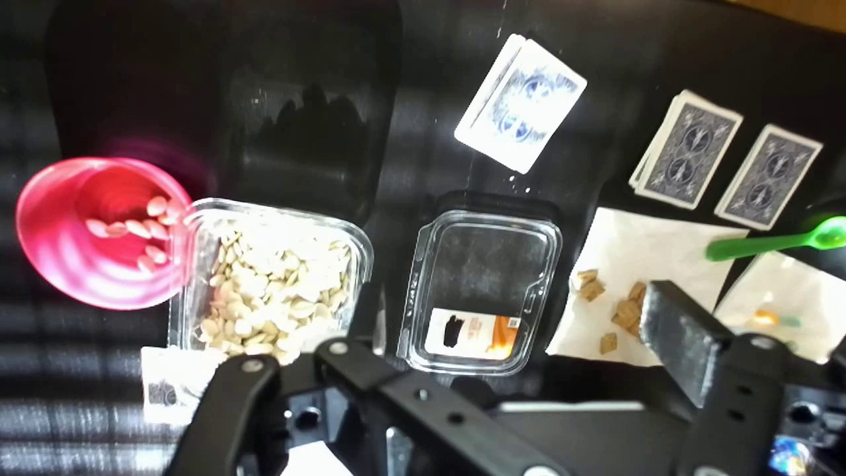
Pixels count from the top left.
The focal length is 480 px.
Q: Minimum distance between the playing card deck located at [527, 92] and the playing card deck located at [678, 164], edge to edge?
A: Roughly 8.0 centimetres.
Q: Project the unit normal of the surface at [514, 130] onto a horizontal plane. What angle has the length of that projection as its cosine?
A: Roughly 90°.
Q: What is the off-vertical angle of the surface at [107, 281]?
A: Roughly 13°.
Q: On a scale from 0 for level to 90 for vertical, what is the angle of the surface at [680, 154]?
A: Roughly 0°.
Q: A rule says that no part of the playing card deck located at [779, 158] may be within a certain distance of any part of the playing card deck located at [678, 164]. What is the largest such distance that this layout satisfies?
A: Roughly 2.3 centimetres.
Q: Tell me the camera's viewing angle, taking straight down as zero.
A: Roughly 22°.
